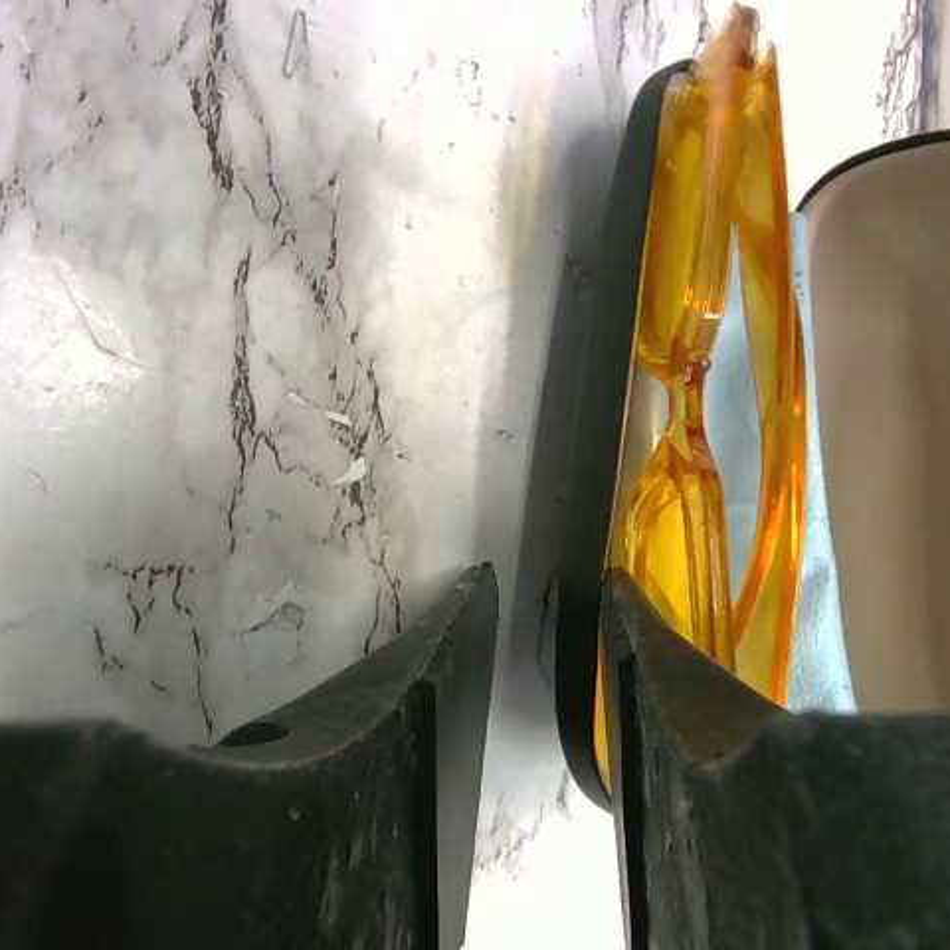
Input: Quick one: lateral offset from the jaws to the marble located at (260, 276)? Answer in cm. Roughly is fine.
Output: left by 4
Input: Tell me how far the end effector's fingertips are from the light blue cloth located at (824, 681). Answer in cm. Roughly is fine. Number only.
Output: 7
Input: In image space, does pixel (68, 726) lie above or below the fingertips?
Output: below
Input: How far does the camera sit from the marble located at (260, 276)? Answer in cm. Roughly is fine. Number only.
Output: 13
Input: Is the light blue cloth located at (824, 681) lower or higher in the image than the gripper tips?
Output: lower
